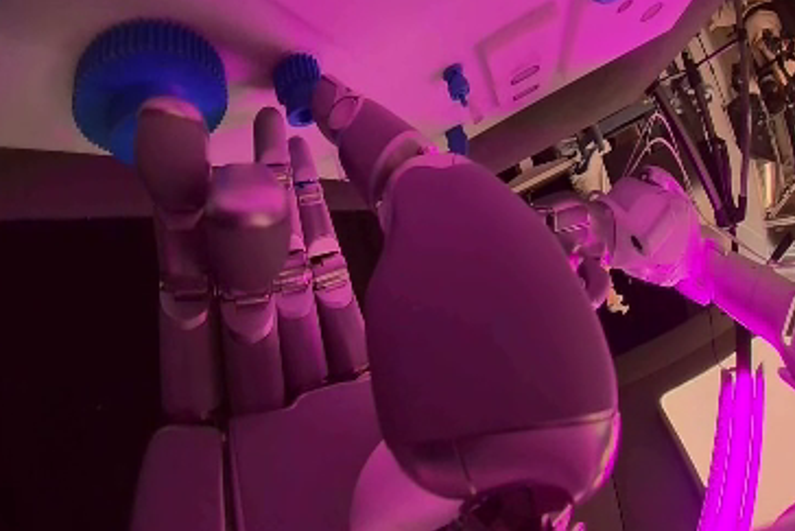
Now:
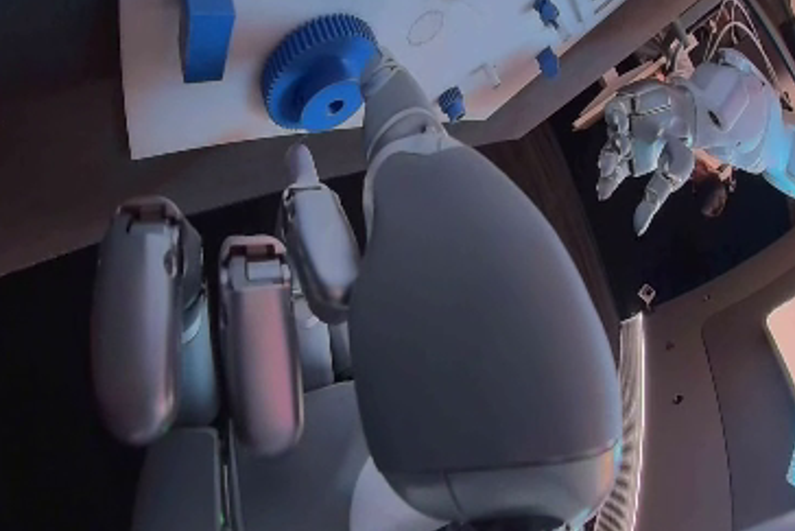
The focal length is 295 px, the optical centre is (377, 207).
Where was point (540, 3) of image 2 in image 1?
[450, 73]
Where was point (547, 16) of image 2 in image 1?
[455, 89]
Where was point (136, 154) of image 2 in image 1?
out of view
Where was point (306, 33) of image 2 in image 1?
[124, 38]
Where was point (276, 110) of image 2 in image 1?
[85, 123]
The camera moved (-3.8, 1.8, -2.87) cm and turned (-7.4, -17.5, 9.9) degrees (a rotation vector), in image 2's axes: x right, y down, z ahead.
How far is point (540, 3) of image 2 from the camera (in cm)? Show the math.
Same point in image 1: (450, 73)
Lens distortion: too large to triangulate
Depth ≈ 17.5 cm
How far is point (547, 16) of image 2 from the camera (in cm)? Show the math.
Same point in image 1: (455, 89)
Lens distortion: too large to triangulate
Depth ≈ 17.4 cm
